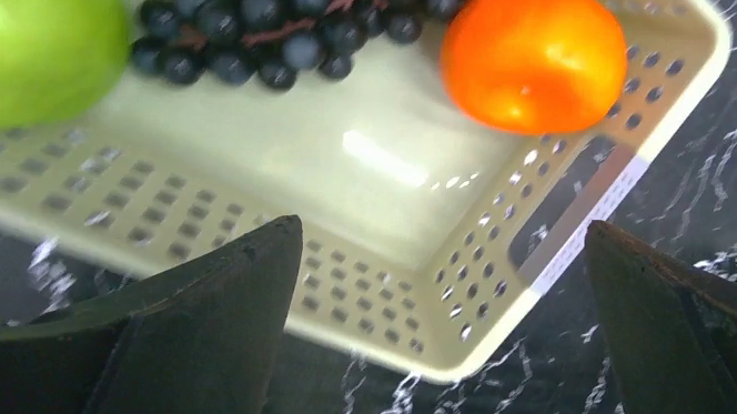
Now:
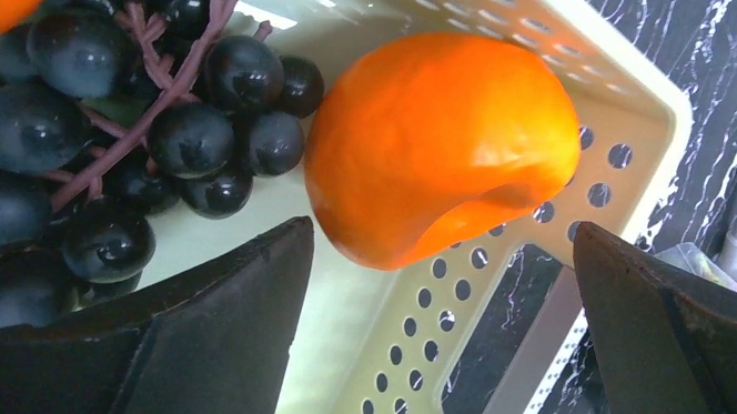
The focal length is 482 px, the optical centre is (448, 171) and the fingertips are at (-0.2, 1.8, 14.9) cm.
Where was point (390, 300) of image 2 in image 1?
[500, 169]
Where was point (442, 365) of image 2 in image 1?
[516, 218]
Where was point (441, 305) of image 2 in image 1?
[527, 179]
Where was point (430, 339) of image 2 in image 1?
[512, 202]
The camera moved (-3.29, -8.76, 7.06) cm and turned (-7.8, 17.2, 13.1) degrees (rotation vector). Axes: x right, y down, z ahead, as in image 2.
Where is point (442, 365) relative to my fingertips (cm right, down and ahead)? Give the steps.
Same point in image 1: (516, 218)
Lens distortion: small
Corrected for the turn = (516, 218) rotated by (7.8, -17.2, -13.1) degrees = (373, 152)
Parallax in y = 152 − 365 = -213 px
Pixels from centre = 152 − 171 = -19 px
Depth = (focal length × move down − pixels from centre × move ahead) ÷ parallax = (482 × (-8.76) − (-19) × 7.06) ÷ (-213) = (-4222.32 − (-134.14)) ÷ (-213) = -4088.18 ÷ (-213) = 19.2 cm
Right of the camera = (x − centre x) × depth ÷ focal length = (442 − 448) × 19.2 ÷ 482 = -0.2 cm
Down from the camera = (y − centre y) × depth ÷ focal length = (365 − 171) × 19.2 ÷ 482 = 7.7 cm
From the fingertips = (right, down, depth) − fingertips = (-0.2, 7.7, 19.2) − (-0.2, 1.8, 14.9) = (0.0, 5.9, 4.3) cm
Is that point where the fingertips would close? no
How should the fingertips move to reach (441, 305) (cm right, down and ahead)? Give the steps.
Same point in image 1: (527, 179)
Lens distortion: small
Corrected for the turn = (527, 179) rotated by (7.8, -17.2, -13.1) degrees = (374, 112)
Parallax in y = 112 − 305 = -193 px
Pixels from centre = 112 − 171 = -59 px
Depth = (focal length × move down − pixels from centre × move ahead) ÷ parallax = (482 × (-8.76) − (-59) × 7.06) ÷ (-193) = (-4222.32 − (-416.54)) ÷ (-193) = -3805.78 ÷ (-193) = 19.7 cm
Right of the camera = (x − centre x) × depth ÷ focal length = (441 − 448) × 19.7 ÷ 482 = -0.3 cm
Down from the camera = (y − centre y) × depth ÷ focal length = (305 − 171) × 19.7 ÷ 482 = 5.5 cm
From the fingertips = (right, down, depth) − fingertips = (-0.3, 5.5, 19.7) − (-0.2, 1.8, 14.9) = (-0.1, 3.7, 4.8) cm
Is that point where the fingertips would close? no
